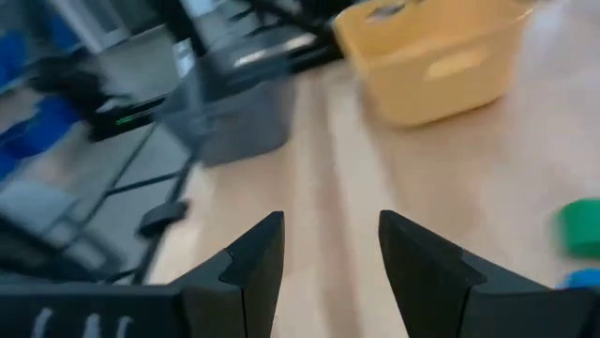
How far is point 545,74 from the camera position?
291 millimetres

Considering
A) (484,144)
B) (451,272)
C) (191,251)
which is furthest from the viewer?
(191,251)

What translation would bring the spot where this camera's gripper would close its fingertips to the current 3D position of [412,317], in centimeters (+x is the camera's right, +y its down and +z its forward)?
(1.9, 2.0, -2.9)

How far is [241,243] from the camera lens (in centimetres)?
7.7

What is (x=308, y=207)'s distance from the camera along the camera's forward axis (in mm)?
270

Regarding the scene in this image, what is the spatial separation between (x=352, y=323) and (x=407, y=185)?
119 millimetres

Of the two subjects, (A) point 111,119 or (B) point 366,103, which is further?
(A) point 111,119

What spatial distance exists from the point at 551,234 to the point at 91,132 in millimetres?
674

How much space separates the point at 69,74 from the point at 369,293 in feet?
1.913

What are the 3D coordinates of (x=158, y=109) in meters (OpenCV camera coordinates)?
(-0.161, -0.071, 0.343)

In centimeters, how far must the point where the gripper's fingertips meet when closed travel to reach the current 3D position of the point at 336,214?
14.6

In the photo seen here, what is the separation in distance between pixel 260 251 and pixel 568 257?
192mm

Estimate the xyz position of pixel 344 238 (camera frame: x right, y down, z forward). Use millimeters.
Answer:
(34, 51, 232)

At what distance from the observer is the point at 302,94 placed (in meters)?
0.439

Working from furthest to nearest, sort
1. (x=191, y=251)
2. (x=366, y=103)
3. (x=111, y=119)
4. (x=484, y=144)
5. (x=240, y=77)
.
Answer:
(x=111, y=119)
(x=240, y=77)
(x=366, y=103)
(x=191, y=251)
(x=484, y=144)

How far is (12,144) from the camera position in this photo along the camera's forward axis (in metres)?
2.303

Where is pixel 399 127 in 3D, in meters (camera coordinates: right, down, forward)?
(0.101, -0.045, 0.308)

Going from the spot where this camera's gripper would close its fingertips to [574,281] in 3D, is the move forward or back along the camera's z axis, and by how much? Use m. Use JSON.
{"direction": "forward", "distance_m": 0.030}

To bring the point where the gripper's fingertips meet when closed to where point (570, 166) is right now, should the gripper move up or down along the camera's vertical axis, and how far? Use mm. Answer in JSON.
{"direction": "up", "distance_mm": 22}

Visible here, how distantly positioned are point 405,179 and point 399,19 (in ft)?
0.822

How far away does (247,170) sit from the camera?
1.129 ft

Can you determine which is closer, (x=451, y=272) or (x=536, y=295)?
(x=536, y=295)

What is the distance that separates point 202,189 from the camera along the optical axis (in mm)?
345

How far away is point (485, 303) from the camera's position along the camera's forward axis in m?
0.053

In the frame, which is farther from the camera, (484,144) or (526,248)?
(484,144)

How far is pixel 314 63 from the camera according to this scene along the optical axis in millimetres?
488

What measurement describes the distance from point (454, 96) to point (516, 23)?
0.066 m
